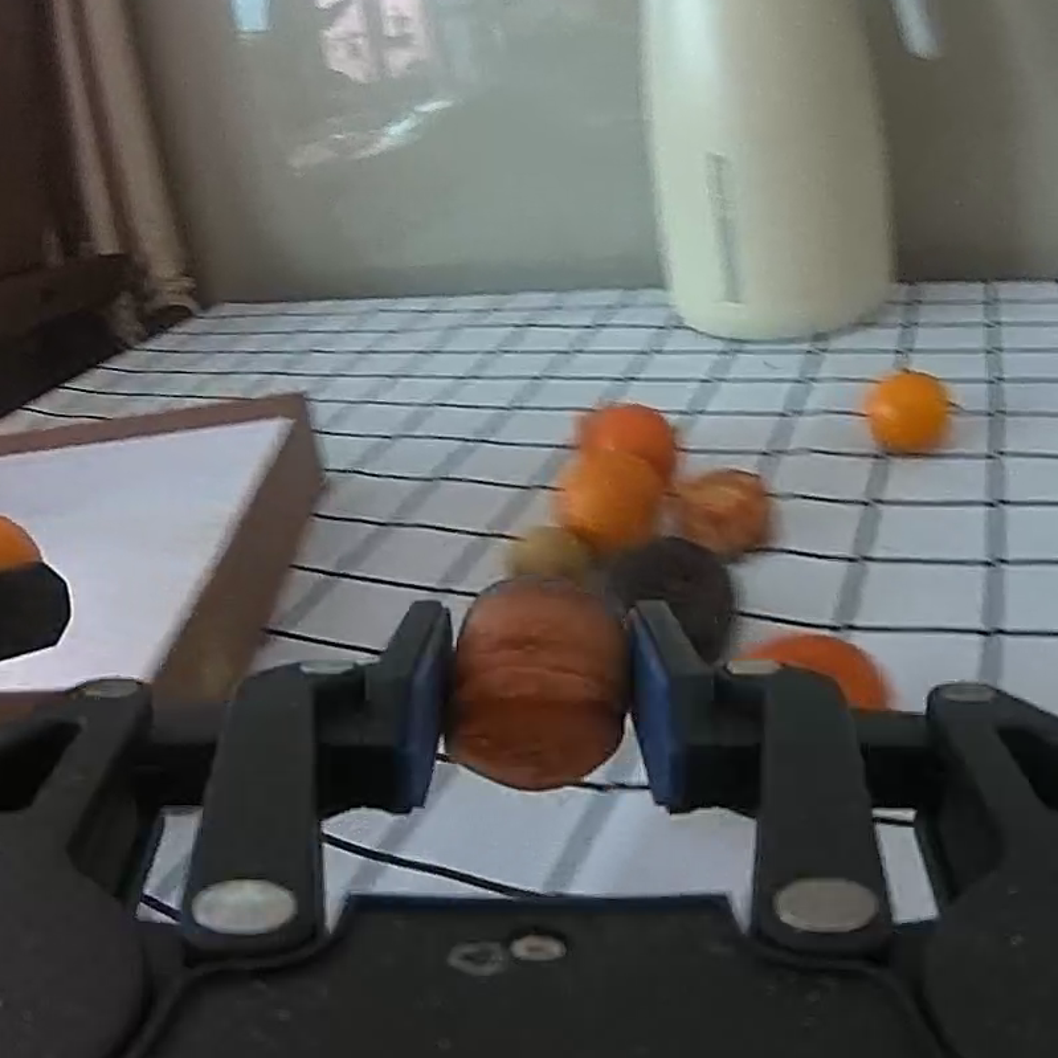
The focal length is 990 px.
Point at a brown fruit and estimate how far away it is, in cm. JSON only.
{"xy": [536, 661], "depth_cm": 11.8}
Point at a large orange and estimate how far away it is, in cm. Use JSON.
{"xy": [611, 494], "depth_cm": 33.2}
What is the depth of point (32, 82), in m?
0.753
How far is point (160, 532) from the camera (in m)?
0.418
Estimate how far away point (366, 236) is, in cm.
78.1
